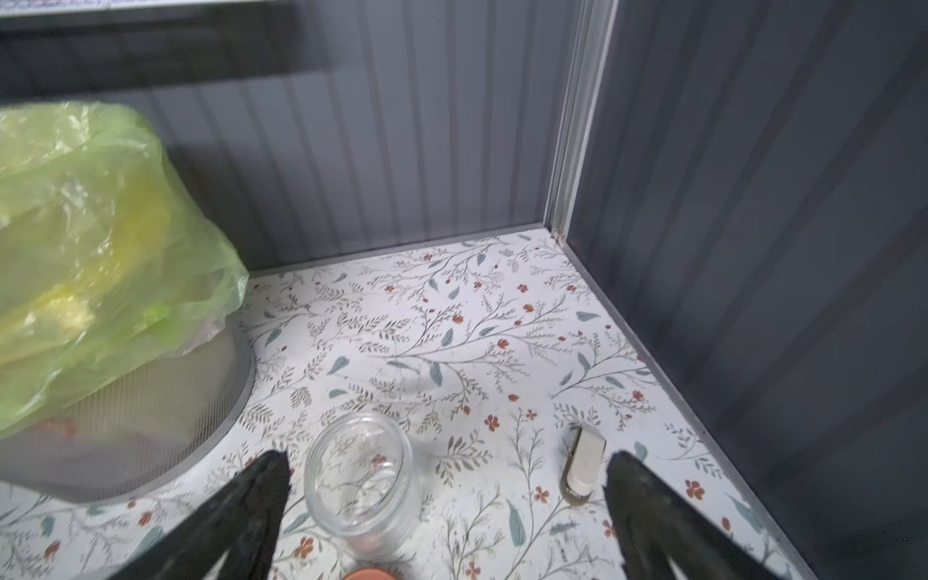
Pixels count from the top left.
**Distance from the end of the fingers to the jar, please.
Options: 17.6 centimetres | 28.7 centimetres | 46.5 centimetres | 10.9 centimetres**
28.7 centimetres

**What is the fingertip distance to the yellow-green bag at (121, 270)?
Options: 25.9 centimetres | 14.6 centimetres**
25.9 centimetres

